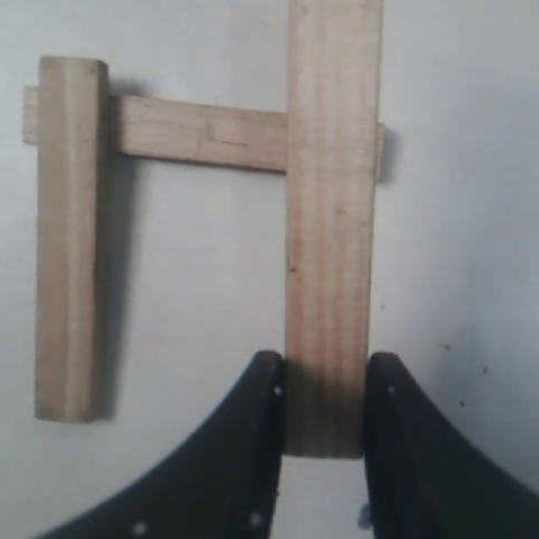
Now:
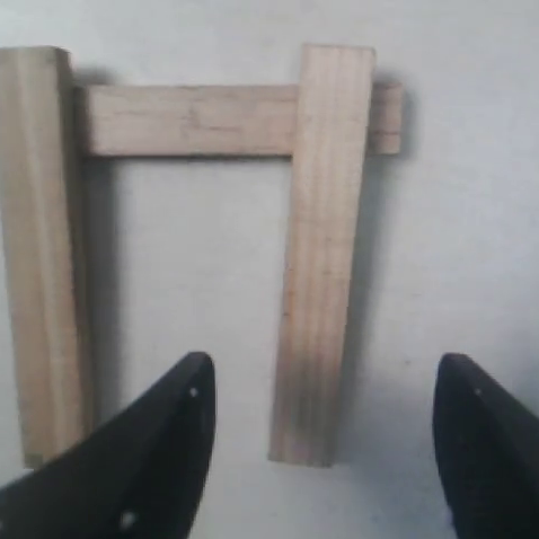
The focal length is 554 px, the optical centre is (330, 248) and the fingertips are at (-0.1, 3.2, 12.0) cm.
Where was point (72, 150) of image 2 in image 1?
[104, 147]
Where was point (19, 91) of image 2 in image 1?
[64, 94]
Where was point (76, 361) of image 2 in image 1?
[90, 327]
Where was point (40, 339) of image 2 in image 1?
[59, 306]
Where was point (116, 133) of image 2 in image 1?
[142, 137]
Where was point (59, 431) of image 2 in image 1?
[70, 388]
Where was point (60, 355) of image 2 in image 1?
[77, 321]
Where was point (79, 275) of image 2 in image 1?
[99, 252]
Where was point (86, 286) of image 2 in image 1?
[104, 260]
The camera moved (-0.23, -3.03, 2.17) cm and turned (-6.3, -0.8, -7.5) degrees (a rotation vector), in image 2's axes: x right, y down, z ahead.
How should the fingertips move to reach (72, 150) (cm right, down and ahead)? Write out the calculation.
In image 1: (104, 147)
Lens distortion: small
Without the rotation = (104, 147) rotated by (6.3, 0.8, 7.5) degrees = (126, 54)
Disparity in y = 54 - 150 = -96 px
Pixels from centre = 54 - 248 = -194 px
Depth = (focal length * move down - pixels from centre * move ahead) / disparity = (554 * (-3.03) - (-194) * 2.17) / (-96) = (-1678.62 - (-420.98)) / (-96) = -1257.64 / (-96) = 13.1 cm
Right of the camera = (x - centre x) * depth / focal length = (72 - 330) * 13.1 / 554 = -6.1 cm
Down from the camera = (y - centre y) * depth / focal length = (150 - 248) * 13.1 / 554 = -2.3 cm
Offset = (right, down, depth) - fingertips = (-6.1, -2.3, 13.1) - (-0.1, 3.2, 12.0) = (-6.0, -5.5, 1.1) cm
Is that point where the fingertips would close? no
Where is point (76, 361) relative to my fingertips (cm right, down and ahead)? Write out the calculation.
In image 1: (90, 327)
Lens distortion: small
Without the rotation = (90, 327) rotated by (6.3, 0.8, 7.5) degrees = (96, 234)
Disparity in y = 234 - 361 = -127 px
Pixels from centre = 234 - 248 = -14 px
Depth = (focal length * move down - pixels from centre * move ahead) / disparity = (554 * (-3.03) - (-14) * 2.17) / (-127) = (-1678.62 - (-30.38)) / (-127) = -1648.24 / (-127) = 13.0 cm
Right of the camera = (x - centre x) * depth / focal length = (76 - 330) * 13.0 / 554 = -6.0 cm
Down from the camera = (y - centre y) * depth / focal length = (361 - 248) * 13.0 / 554 = 2.7 cm
Offset = (right, down, depth) - fingertips = (-6.0, 2.7, 13.0) - (-0.1, 3.2, 12.0) = (-5.9, -0.5, 1.0) cm
Is that point where the fingertips would close? no
